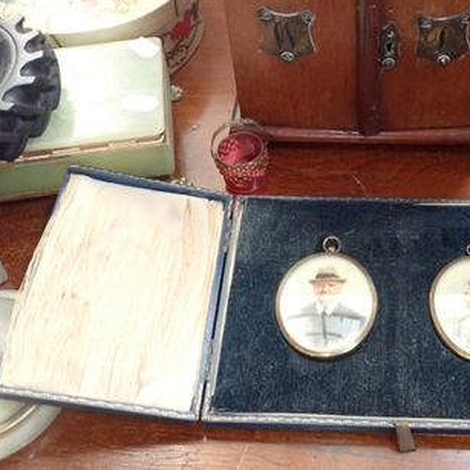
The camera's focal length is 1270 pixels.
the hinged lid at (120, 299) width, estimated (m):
0.123
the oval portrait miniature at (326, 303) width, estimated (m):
0.066
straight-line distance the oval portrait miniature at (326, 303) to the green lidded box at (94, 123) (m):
0.205
